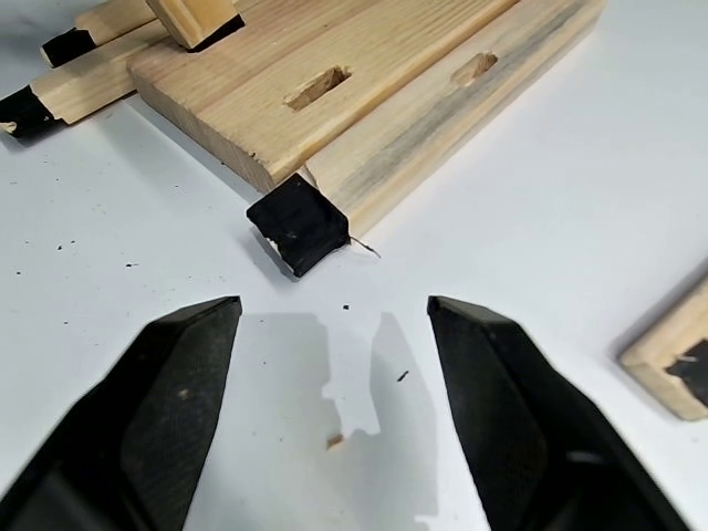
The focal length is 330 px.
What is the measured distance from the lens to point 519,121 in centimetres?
16.3

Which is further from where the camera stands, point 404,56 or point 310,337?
point 404,56

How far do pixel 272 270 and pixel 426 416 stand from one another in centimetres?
7.9

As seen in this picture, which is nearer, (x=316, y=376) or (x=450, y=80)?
(x=316, y=376)

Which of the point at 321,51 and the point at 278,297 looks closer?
the point at 278,297

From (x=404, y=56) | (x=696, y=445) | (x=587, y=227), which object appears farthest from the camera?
(x=404, y=56)

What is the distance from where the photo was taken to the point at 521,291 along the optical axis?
0.12 meters

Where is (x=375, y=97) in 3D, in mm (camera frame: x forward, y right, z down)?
(151, 13, -84)

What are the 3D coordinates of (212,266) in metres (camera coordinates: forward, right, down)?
(0.141, -0.056, -0.007)

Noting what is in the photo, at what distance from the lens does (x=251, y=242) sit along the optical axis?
5.67 inches

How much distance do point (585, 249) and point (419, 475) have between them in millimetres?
102

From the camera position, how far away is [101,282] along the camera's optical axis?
0.14 meters

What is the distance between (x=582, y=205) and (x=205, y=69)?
18.7cm

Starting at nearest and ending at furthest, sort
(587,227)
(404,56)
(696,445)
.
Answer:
1. (696,445)
2. (587,227)
3. (404,56)

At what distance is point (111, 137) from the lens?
0.615ft

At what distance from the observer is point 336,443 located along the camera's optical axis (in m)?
0.10

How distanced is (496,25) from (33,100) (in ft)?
0.84

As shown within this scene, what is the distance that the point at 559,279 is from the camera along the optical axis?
0.12m

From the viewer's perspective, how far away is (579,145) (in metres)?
0.15

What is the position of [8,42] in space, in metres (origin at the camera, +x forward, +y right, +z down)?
(0.265, -0.282, -0.201)

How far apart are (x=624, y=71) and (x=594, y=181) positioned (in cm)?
8.3

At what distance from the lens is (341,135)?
14.3 cm

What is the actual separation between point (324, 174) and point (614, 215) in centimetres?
11.6
